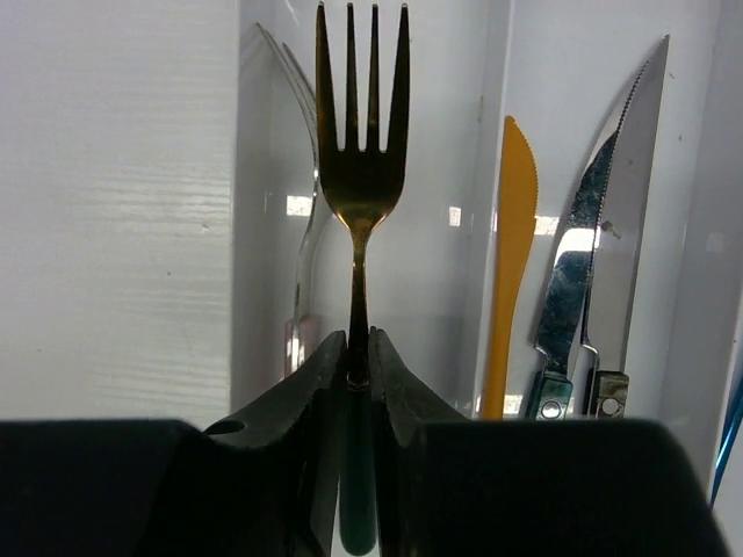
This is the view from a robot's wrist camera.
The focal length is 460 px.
[request] How far in front of the tool tip does the knife at column 607, row 313 sit along the tool axis, ignoring sideways offset in centimeters?
[reply] 1.9 centimeters
[request] Looking at the image, how far left or right of the fingertips is the knife at column 607, row 313 in centimeters?
[reply] right 9.3 centimeters
